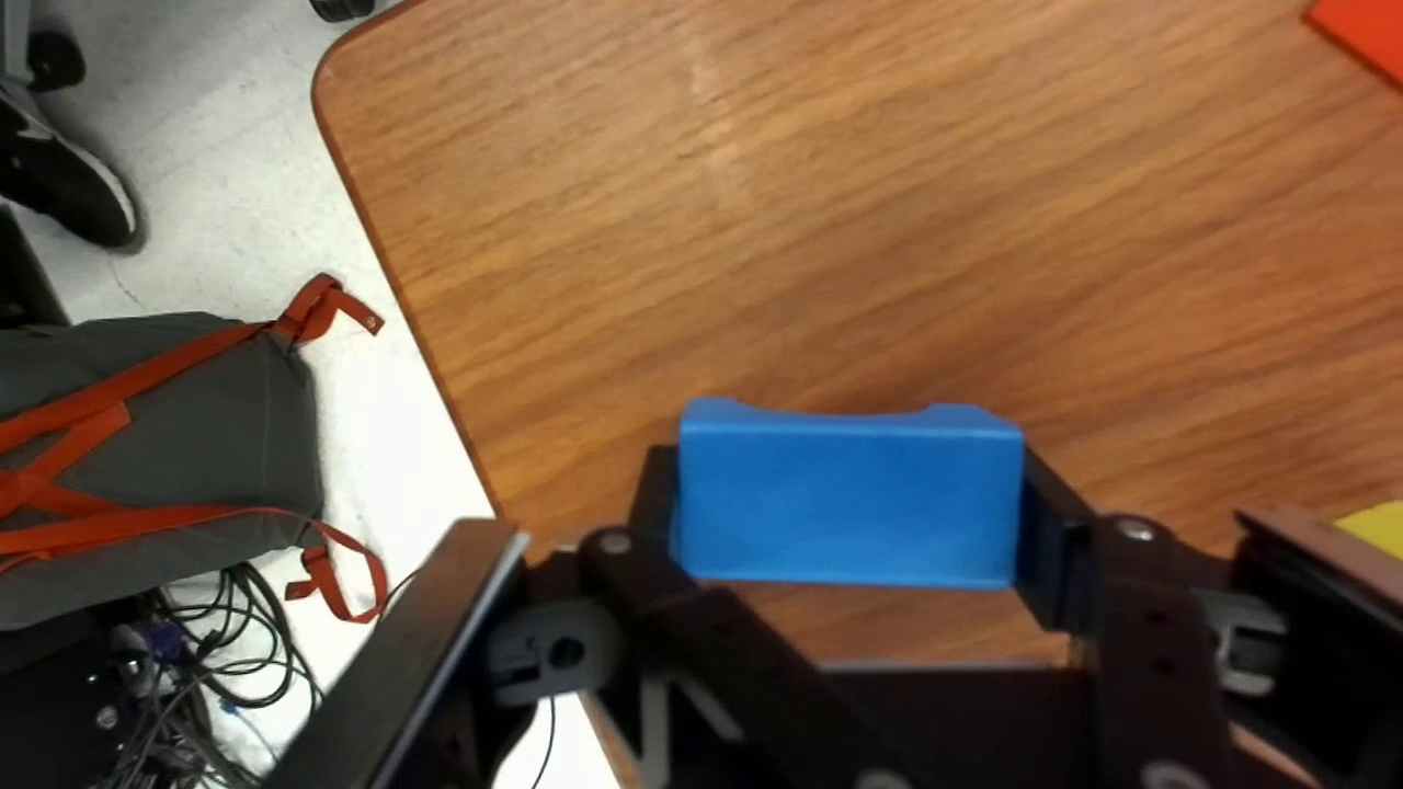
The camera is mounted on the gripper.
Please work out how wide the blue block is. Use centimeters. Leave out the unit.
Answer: 3.1
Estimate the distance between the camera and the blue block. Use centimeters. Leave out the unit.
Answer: 14.6
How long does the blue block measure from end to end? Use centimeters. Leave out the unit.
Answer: 6.2
